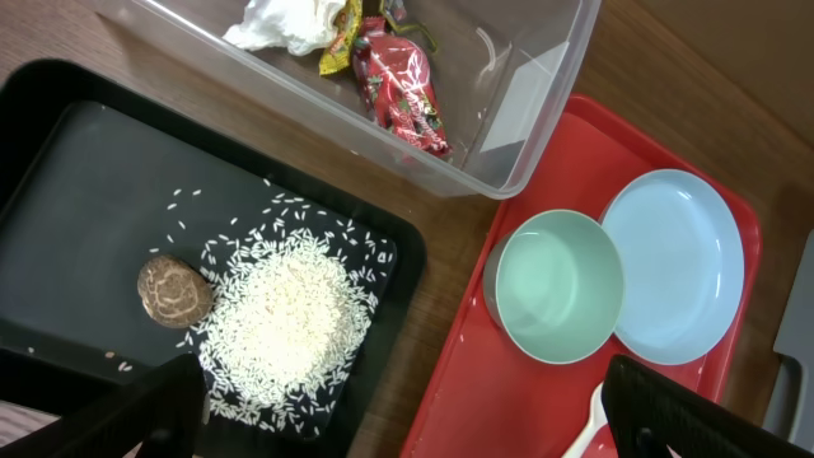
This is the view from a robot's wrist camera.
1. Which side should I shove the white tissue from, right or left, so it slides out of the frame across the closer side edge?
right
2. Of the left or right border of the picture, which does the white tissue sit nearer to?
left
